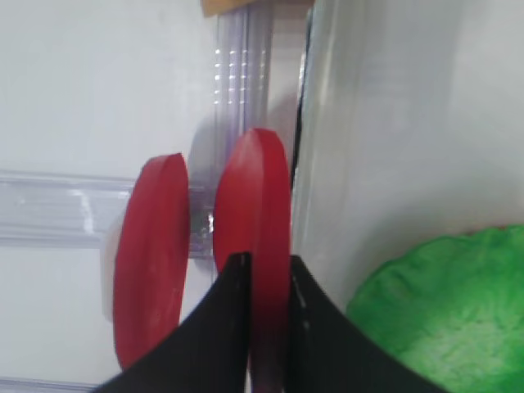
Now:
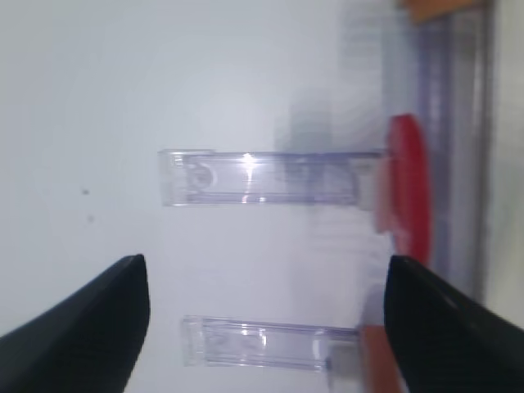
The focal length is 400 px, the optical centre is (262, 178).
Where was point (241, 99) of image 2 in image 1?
out of view
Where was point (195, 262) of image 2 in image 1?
out of view
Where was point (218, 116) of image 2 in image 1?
out of view
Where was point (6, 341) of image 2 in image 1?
on the gripper
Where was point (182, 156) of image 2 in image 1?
out of view
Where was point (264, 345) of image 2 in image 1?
out of view
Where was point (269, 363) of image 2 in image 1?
out of view
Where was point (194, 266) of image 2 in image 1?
out of view
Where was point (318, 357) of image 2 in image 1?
out of view
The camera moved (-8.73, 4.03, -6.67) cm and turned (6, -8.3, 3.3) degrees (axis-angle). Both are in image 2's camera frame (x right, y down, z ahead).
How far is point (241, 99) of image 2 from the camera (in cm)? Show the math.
Match in image 1: out of view, so can't triangulate
Depth ≈ 25.9 cm
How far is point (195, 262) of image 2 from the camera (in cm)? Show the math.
Match in image 1: out of view, so can't triangulate
Depth ≈ 29.1 cm
